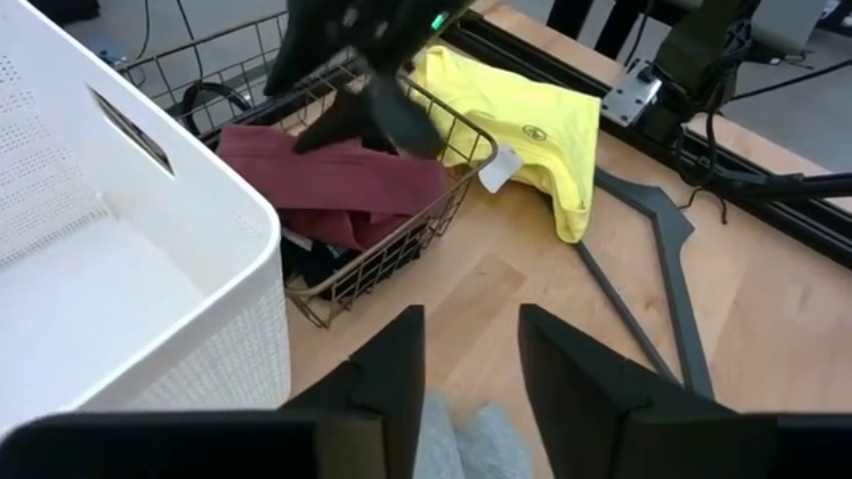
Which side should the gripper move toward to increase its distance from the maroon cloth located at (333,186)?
right
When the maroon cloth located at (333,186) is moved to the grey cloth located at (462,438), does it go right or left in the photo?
right
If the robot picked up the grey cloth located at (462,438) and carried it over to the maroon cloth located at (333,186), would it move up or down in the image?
up
